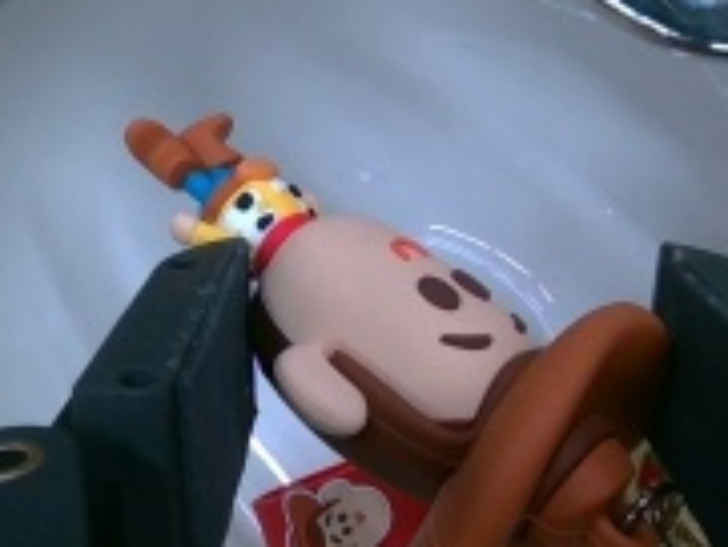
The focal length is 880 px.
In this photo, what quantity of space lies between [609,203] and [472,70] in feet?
0.10

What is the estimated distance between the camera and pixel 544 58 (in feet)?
0.45

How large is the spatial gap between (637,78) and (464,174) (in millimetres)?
34

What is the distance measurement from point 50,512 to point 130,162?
0.09 meters

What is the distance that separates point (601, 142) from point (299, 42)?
0.167 ft

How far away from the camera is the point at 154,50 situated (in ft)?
0.44

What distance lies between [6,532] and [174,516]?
0.054 feet

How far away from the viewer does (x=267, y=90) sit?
0.477ft

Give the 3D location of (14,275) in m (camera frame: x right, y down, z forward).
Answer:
(-0.051, 0.000, 0.129)

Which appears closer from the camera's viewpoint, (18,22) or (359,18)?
(18,22)

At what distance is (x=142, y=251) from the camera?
14.5 centimetres

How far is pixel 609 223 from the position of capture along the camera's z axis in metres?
0.14

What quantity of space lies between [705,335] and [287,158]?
8.6 centimetres

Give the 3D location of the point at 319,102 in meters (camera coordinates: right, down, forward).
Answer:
(-0.007, -0.029, 0.148)

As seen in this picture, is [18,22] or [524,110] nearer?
[18,22]

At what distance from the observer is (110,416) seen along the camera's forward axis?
0.07m

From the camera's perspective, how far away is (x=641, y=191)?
13.8 cm

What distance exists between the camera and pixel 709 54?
0.08 m

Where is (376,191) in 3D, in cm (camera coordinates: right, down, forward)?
(0.2, -1.5, 15.5)

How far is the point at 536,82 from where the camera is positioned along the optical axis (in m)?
0.14
